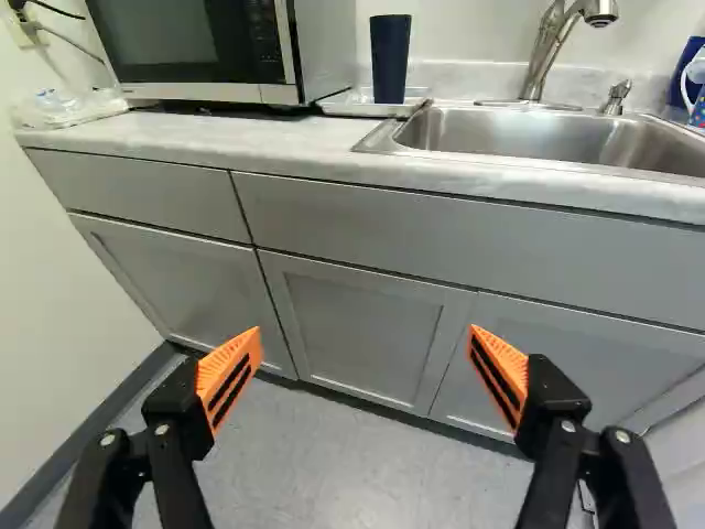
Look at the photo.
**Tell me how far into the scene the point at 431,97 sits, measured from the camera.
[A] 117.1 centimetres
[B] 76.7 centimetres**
B

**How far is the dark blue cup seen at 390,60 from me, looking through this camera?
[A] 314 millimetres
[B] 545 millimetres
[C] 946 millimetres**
B

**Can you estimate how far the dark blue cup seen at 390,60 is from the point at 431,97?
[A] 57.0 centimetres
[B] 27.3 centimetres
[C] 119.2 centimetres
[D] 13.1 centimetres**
B

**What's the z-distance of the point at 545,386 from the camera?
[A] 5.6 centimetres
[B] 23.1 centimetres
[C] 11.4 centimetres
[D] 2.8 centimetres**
C

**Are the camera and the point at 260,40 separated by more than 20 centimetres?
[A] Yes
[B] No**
A

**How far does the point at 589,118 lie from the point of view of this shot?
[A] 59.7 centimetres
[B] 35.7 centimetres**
A

